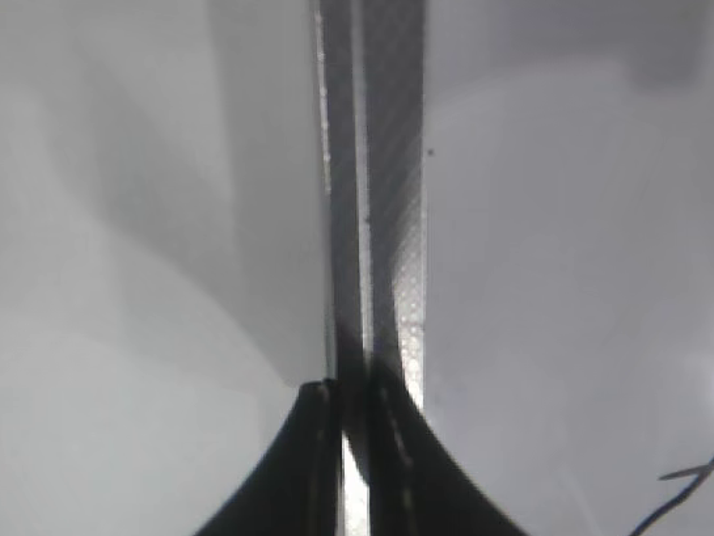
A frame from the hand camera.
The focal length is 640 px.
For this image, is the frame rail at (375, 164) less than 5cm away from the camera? No.
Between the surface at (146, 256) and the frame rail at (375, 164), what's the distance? 4.5cm.
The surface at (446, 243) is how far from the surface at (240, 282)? 3.8cm.
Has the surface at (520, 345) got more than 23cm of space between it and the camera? No.
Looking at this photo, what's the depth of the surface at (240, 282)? 11.8cm.
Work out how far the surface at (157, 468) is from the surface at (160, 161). 6.5cm.
